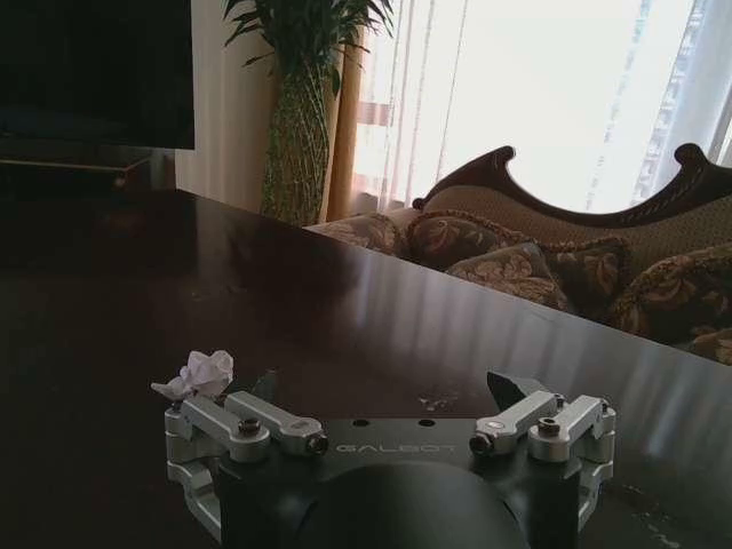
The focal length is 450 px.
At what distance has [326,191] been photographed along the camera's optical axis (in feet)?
8.66

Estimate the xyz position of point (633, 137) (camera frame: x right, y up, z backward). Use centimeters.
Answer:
(114.9, 59.5, -187.9)

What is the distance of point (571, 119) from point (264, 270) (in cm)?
197.8

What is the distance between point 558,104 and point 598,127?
0.20 meters

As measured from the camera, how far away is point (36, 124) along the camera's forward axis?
205.5 centimetres

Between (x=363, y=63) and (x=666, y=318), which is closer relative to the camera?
(x=666, y=318)

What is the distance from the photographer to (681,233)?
1.33 metres

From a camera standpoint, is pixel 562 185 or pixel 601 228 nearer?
pixel 601 228

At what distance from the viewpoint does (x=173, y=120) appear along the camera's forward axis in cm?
218.7

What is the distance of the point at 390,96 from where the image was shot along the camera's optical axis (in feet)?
8.30

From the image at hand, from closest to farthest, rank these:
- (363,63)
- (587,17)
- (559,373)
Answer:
1. (559,373)
2. (587,17)
3. (363,63)

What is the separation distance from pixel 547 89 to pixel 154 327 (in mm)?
2162

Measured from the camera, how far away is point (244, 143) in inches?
108.65

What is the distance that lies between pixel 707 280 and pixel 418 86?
5.741 ft

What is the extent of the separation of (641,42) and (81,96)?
244.7 centimetres

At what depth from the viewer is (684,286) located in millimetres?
1146

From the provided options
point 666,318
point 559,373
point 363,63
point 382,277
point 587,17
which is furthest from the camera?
point 363,63

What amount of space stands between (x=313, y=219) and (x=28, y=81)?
4.638 feet

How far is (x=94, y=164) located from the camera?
7.034 feet

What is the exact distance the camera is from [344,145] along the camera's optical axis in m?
2.69

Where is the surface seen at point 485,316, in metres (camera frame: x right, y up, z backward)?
(0.116, -0.036, -0.420)

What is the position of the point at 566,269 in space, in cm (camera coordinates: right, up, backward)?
(62.1, 2.7, -135.1)
